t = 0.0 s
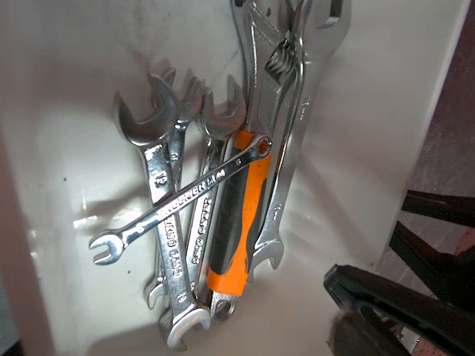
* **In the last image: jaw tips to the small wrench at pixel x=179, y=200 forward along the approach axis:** 4.8 cm
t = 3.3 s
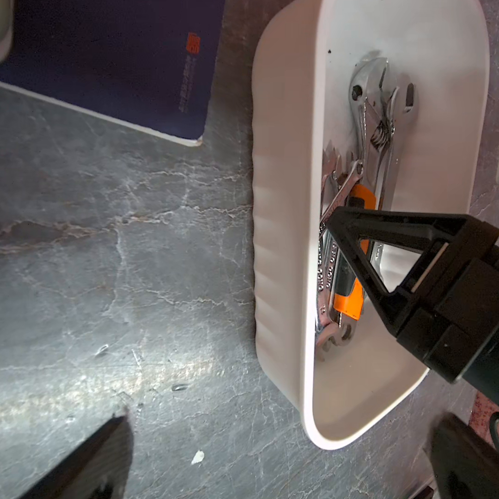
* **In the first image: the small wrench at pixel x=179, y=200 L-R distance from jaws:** 0.9 cm left
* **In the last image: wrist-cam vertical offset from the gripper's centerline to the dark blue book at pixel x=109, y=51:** 9.9 cm up
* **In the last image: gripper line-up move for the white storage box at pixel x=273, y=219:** 0.4 cm left and 3.0 cm up
